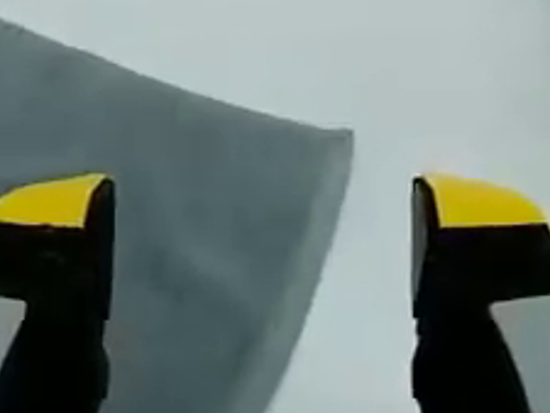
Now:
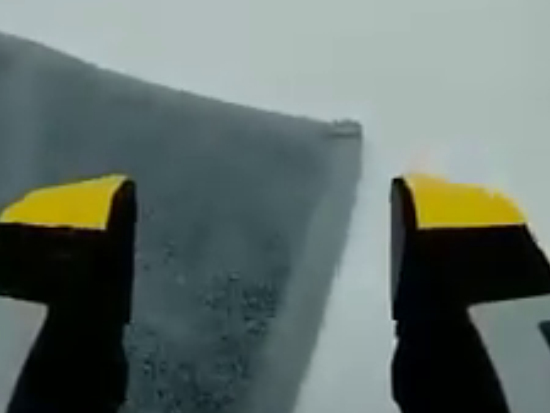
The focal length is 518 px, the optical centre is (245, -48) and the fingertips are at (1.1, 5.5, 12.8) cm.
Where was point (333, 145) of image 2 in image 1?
[328, 150]
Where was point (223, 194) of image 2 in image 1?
[232, 188]
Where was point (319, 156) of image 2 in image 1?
[316, 159]
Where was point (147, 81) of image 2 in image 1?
[177, 87]
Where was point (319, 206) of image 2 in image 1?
[312, 204]
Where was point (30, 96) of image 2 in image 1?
[76, 94]
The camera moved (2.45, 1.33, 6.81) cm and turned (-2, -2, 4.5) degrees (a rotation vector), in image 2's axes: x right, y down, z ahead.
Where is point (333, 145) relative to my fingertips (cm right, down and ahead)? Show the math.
In image 1: (328, 150)
Lens distortion: too large to triangulate
Estimated depth ~ 19.1 cm
Right of the camera ~ 3.4 cm
Down from the camera ~ 7.6 cm
From the fingertips = (right, down, depth) - fingertips = (3.4, 7.6, 19.1) - (1.1, 5.5, 12.8) = (2.3, 2.1, 6.3) cm
Would the fingertips close on that exact spot? no
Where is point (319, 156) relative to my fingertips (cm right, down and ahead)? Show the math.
In image 1: (316, 159)
Lens distortion: noticeable, but triangulation still works here
Without the rotation = (316, 159) rotated by (2, 2, -4.5) degrees = (349, 133)
Shift in x = 349 - 319 = 30 px
Pixels from centre = 349 - 245 = 104 px
Depth = (focal length * move right - pixels from centre * move ahead) / shift = (518 * 2.45 - 104 * 6.81) / 30 = (1269.1 - 708.24) / 30 = 560.86 / 30 = 18.7 cm
Right of the camera ~ 2.8 cm
Down from the camera ~ 7.9 cm
From the fingertips = (right, down, depth) - fingertips = (2.8, 7.9, 18.7) - (1.1, 5.5, 12.8) = (1.7, 2.4, 5.9) cm
Would the fingertips close on that exact spot? no
